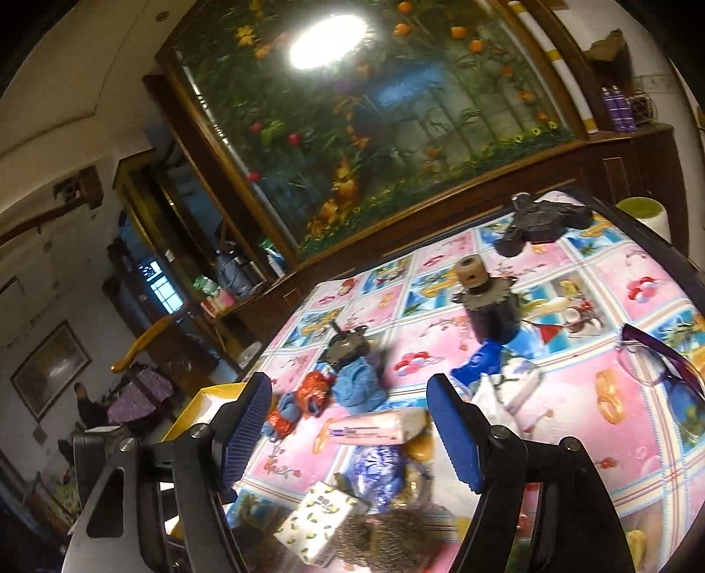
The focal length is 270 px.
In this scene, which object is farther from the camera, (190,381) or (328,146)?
(328,146)

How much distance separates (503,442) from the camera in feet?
0.21

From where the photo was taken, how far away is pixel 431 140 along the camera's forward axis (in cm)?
111.7

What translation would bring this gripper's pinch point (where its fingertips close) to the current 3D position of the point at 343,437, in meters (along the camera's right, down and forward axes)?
(-0.005, 0.086, 0.099)

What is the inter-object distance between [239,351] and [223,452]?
248.9 cm

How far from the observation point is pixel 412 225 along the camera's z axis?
1299 millimetres

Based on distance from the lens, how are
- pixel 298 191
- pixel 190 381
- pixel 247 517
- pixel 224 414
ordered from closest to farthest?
pixel 224 414 → pixel 247 517 → pixel 190 381 → pixel 298 191

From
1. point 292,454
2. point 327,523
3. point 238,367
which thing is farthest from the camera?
point 238,367

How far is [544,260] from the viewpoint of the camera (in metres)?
0.33

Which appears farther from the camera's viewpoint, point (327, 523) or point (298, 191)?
point (298, 191)

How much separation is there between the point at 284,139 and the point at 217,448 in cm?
162.2

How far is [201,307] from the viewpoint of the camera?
2.16 meters

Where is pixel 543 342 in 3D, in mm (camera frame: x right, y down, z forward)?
(202, 40, 226)

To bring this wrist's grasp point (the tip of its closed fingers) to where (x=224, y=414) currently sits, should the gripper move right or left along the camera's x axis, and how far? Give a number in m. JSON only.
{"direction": "left", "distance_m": 0.045}

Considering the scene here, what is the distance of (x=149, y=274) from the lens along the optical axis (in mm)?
3304

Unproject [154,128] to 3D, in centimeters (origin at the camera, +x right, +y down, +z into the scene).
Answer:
(-200.5, -182.2, 180.3)

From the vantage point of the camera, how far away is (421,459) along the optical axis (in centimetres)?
20.9

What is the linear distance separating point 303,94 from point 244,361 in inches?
76.71

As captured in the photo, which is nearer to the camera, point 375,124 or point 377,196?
point 375,124

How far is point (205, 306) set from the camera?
6.973 feet

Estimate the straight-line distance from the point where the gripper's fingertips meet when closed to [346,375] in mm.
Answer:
181

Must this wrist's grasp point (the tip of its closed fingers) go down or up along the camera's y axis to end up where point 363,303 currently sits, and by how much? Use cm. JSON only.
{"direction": "up", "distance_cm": 3.9}

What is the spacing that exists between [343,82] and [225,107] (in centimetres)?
81.5

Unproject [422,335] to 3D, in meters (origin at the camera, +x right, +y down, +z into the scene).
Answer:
(0.104, 0.043, 0.367)

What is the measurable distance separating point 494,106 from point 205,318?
2609mm

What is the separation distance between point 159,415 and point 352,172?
13.248 ft

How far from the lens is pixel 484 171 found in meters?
1.06
